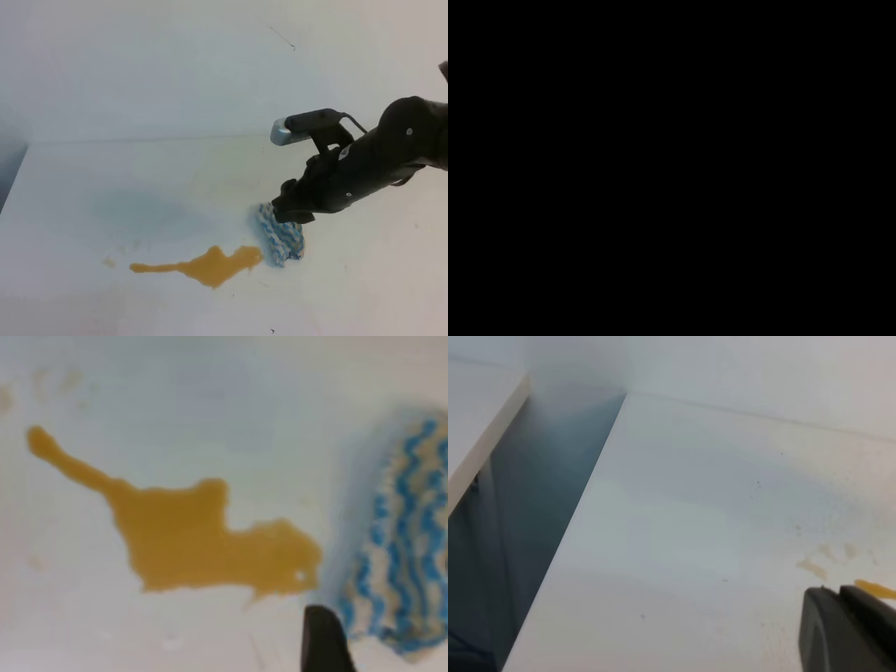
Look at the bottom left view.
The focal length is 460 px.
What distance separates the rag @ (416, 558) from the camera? Looks like 22.2cm.
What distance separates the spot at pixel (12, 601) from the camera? Looks like 26.3cm.
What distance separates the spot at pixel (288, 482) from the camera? Looks like 24.4cm.
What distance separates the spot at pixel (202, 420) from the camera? Looks like 25.8cm.
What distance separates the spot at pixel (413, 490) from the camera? Looks like 22.8cm.
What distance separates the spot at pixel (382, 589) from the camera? Looks like 22.4cm.
